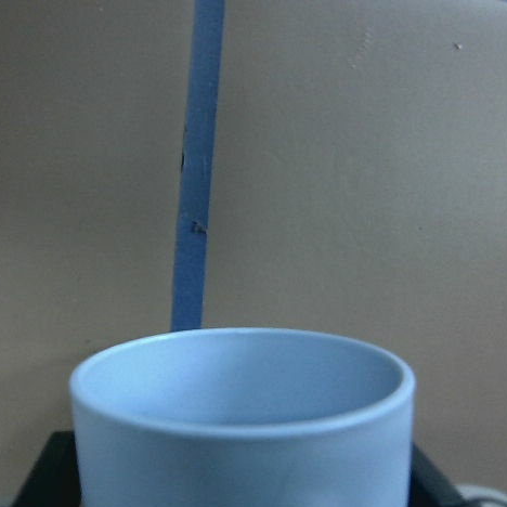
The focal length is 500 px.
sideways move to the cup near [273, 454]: Right 0.6 centimeters.
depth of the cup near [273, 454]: 10.1 centimeters.
